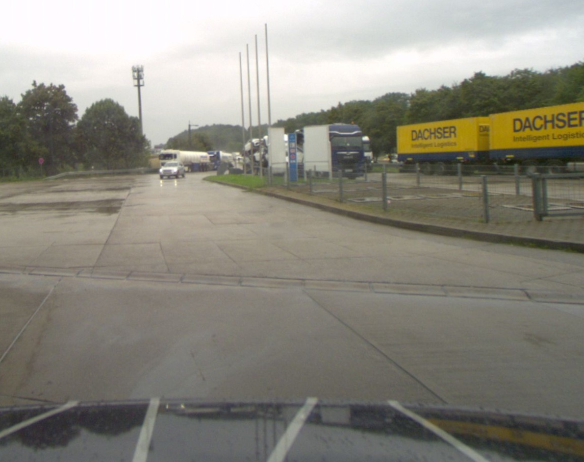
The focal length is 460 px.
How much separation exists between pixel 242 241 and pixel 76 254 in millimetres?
3299

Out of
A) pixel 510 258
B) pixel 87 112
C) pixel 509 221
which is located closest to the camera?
pixel 510 258

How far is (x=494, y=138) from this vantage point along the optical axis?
33.6 meters

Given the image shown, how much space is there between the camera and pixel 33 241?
8890mm

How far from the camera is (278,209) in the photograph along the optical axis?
612 inches

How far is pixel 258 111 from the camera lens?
31317 mm

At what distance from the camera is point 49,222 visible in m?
12.0

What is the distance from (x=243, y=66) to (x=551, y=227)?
29.3 m

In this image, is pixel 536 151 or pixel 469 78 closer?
pixel 536 151

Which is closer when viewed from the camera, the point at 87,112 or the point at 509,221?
the point at 509,221

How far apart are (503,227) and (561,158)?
23280 millimetres

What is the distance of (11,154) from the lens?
47.5 meters

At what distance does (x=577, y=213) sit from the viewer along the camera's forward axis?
12.5 meters

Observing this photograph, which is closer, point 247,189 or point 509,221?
point 509,221

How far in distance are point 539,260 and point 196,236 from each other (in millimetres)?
5847

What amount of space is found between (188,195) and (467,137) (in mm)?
21835

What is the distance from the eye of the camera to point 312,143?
25.3 meters

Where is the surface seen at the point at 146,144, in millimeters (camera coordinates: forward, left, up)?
(62840, 20625, 11953)

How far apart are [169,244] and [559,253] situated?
6221 mm

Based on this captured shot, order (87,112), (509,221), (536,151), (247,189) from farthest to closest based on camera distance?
(87,112), (536,151), (247,189), (509,221)

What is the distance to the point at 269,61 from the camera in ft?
94.1

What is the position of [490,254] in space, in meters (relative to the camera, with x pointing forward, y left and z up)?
(8.94, -3.01, -0.31)

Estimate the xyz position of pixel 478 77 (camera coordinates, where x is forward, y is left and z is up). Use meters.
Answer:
(60.55, -20.45, 18.08)
